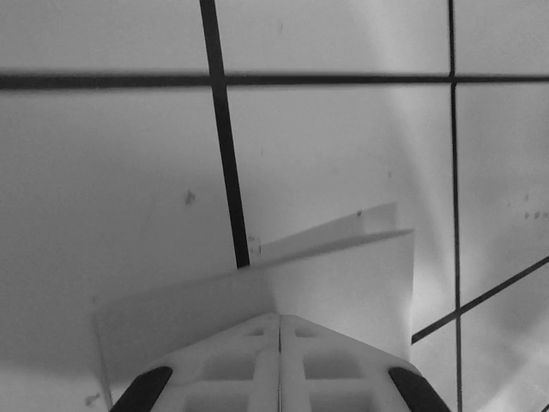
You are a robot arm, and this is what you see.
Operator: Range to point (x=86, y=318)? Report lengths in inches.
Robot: 2.9
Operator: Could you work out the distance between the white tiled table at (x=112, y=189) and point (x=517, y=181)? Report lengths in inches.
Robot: 7.2
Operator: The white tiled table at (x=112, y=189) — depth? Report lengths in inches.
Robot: 2.9
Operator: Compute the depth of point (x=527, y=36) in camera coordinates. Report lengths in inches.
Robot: 6.3
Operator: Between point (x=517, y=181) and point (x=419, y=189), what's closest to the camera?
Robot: point (x=419, y=189)
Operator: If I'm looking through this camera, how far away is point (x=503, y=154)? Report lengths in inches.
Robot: 6.2
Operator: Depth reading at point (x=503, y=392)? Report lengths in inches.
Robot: 7.2
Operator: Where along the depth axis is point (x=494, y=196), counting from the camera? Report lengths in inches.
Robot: 6.2
